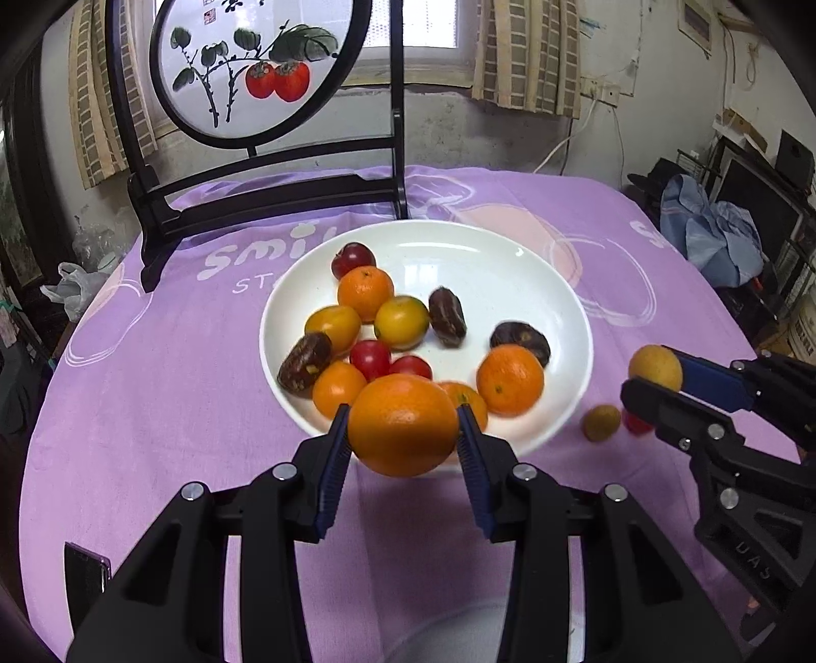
How wide do my fingers need to spread to hold the orange at (x=402, y=424)?
Answer: I'd estimate 1.4 in.
How far from the camera would you say the orange at (x=402, y=424) is?
Answer: Looks like 3.7 in.
